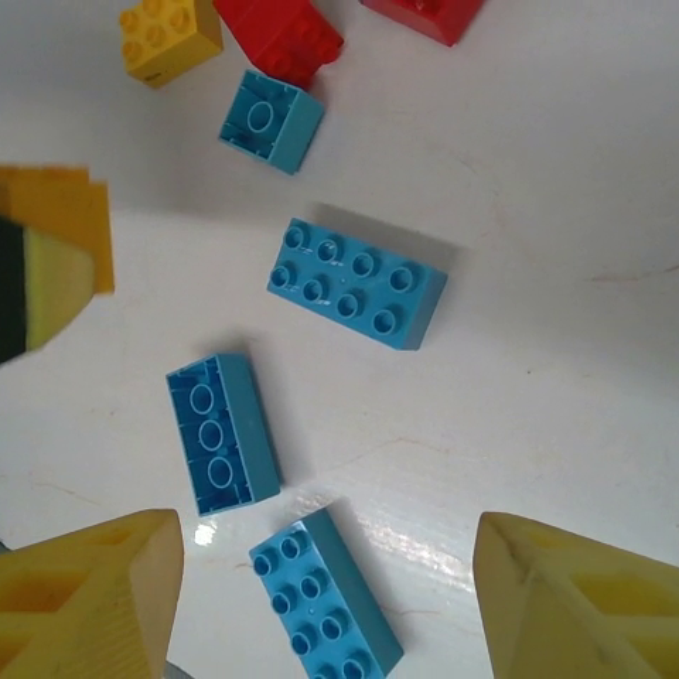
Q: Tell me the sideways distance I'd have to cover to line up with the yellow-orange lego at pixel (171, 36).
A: 7.4 cm to the left
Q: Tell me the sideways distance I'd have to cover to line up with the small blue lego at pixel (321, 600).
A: 0.2 cm to the left
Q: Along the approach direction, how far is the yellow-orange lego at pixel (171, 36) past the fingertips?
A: approximately 22.6 cm
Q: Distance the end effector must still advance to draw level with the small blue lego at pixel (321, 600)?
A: approximately 7.5 cm
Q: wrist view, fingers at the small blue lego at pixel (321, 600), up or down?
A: down
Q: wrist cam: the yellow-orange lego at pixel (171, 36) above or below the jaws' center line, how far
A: 8.3 cm up
